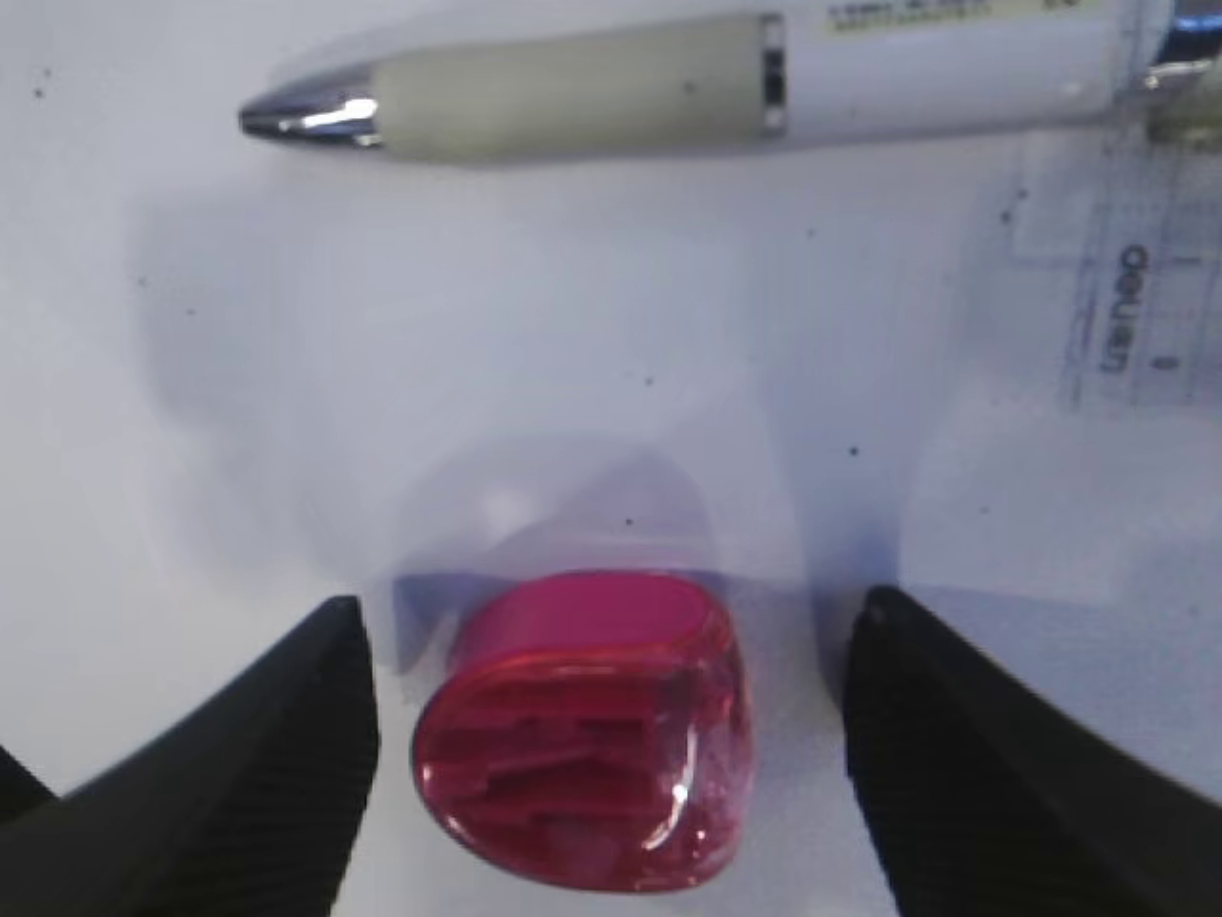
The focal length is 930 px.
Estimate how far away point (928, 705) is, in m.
0.094
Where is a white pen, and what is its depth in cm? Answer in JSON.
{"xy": [726, 86], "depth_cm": 8.9}
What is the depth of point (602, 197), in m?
0.104
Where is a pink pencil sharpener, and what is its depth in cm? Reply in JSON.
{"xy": [585, 738], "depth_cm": 11.0}
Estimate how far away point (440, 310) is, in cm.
11.1
